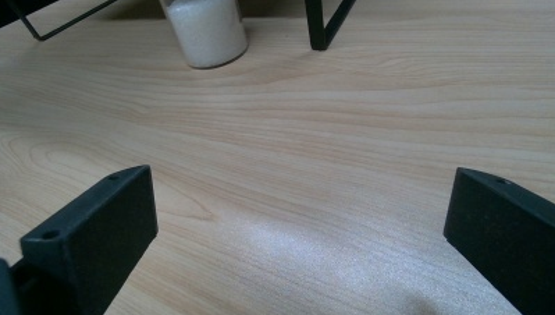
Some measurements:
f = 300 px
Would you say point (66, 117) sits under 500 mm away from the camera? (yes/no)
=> Yes
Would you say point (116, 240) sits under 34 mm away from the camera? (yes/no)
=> No
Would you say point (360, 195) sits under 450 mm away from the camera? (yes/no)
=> Yes
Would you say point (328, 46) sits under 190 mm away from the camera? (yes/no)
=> No
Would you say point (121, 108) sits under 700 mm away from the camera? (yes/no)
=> Yes
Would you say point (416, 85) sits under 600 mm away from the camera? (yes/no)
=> Yes
